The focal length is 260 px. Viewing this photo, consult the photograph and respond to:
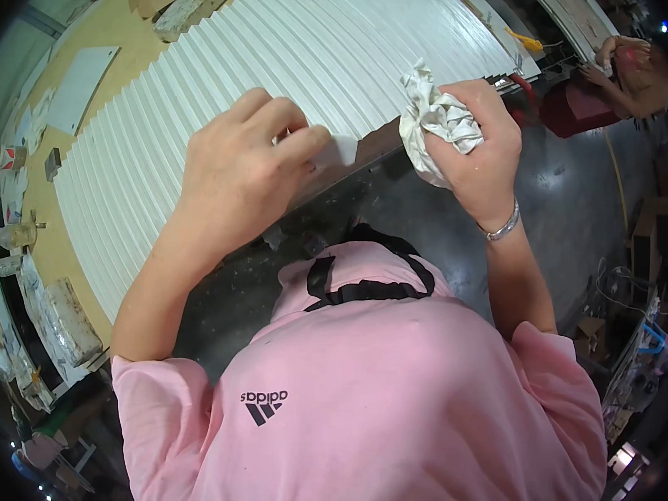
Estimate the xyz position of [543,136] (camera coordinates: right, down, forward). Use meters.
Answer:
(1.597, -0.854, 1.319)

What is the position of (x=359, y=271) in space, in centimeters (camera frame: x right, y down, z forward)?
(3.6, 2.9, 36.0)

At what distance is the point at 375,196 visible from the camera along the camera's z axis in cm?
134.1

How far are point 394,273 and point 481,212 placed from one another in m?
0.188

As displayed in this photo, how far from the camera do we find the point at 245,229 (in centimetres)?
16.0

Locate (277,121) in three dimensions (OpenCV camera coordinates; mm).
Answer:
(-37, -84, 150)

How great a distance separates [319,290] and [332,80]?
0.842 ft

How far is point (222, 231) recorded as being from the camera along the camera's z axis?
15.6 centimetres

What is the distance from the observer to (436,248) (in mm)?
1403

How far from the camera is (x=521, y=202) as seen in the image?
1.289 meters

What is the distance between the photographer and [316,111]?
9.34 inches

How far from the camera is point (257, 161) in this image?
0.136 m

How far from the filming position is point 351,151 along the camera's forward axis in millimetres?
209

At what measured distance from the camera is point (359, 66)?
23.0cm

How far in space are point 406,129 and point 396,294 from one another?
19.8cm
